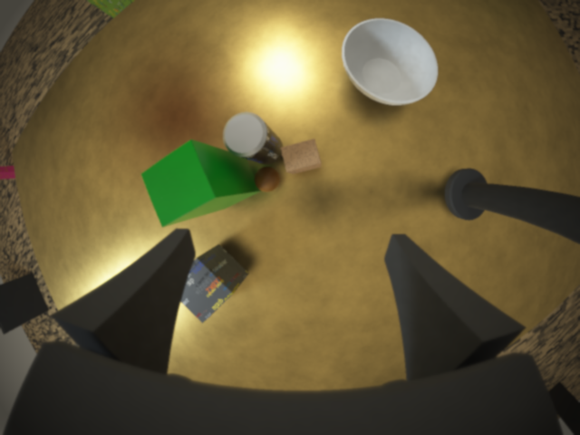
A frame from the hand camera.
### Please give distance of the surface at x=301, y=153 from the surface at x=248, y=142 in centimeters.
7.8 cm.

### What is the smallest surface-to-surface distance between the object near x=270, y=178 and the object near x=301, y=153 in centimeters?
1.9 cm.

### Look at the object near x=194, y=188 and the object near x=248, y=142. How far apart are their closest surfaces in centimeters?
1.2 cm.

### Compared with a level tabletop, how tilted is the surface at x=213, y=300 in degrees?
0 degrees.

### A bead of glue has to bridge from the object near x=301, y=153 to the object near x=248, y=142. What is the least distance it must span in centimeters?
0.8 cm.

